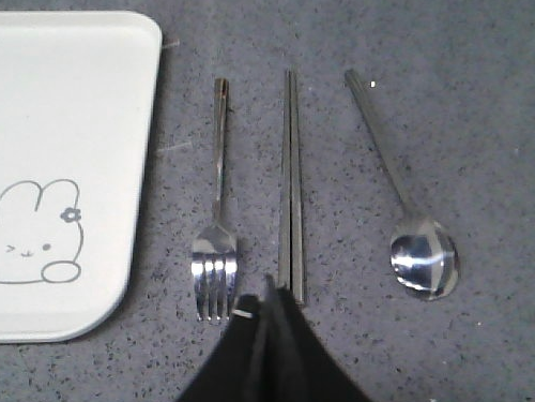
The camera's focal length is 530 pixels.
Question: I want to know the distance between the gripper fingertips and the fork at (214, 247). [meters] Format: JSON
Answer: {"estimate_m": 0.181}

